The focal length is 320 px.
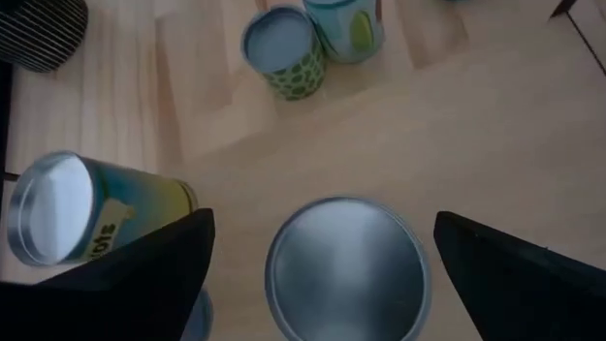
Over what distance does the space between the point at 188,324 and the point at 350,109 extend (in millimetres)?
197

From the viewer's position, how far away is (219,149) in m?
0.265

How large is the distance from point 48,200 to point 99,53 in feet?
0.996

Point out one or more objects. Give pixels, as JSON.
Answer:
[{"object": "can", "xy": [346, 269]}]

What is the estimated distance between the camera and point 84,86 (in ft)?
1.285

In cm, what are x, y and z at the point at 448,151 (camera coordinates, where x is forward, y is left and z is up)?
(21.6, -10.0, 1.3)

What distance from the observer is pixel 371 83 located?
0.277 m

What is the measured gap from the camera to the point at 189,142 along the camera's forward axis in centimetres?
32.6

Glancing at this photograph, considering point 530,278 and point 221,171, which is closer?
point 530,278

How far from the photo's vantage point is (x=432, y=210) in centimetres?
21.0

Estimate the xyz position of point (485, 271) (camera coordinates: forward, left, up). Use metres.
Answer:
(0.083, -0.049, -0.027)

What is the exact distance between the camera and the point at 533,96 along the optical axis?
0.208 meters

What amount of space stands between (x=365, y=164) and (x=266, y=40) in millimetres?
131

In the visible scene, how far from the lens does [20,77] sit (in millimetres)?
432

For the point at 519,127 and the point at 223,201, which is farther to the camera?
the point at 223,201

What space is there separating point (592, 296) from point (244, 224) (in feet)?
0.699

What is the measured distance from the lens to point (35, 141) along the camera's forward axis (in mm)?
392

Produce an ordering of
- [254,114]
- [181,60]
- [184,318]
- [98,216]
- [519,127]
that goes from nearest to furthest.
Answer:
[184,318] → [98,216] → [519,127] → [254,114] → [181,60]
